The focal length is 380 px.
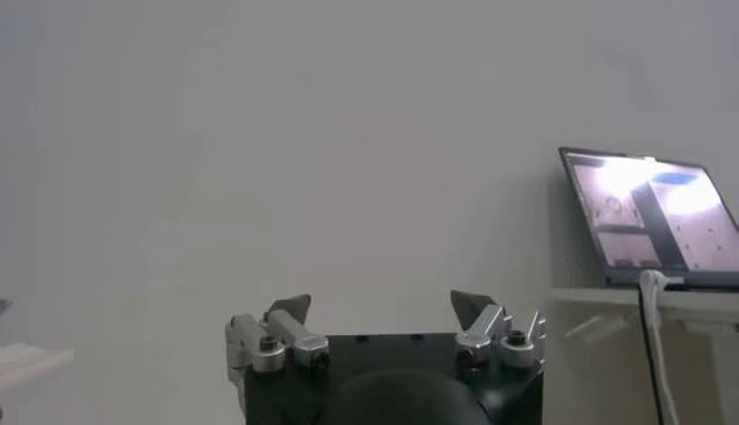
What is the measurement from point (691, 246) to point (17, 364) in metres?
0.801

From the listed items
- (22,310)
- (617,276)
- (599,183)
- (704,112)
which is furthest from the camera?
(704,112)

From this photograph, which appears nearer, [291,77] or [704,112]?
[291,77]

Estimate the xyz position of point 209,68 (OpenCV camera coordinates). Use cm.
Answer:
(-22.1, -20.5, 51.4)

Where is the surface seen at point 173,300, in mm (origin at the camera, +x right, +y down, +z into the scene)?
(-249, 102, 473)

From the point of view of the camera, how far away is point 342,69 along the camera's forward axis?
562 mm

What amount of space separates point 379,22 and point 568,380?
0.613m

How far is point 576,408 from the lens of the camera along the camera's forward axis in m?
0.558

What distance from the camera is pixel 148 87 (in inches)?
19.35

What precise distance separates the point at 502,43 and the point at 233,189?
497mm

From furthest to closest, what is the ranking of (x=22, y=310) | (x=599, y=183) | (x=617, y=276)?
(x=599, y=183) → (x=617, y=276) → (x=22, y=310)

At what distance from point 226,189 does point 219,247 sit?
0.077 meters

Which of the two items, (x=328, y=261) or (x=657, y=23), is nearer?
(x=328, y=261)

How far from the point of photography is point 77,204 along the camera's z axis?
45.9 centimetres

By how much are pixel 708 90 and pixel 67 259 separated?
1105 millimetres

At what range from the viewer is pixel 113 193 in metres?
0.470

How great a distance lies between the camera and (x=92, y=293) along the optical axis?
45.4 cm

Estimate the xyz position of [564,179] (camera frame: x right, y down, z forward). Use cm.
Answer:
(31.8, -6.6, 62.9)

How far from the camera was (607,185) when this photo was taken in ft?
1.991

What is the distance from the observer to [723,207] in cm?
66.3

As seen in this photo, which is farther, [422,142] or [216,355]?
[422,142]

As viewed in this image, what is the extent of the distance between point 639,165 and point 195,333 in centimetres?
74.1

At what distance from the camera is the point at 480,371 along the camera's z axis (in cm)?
15.1
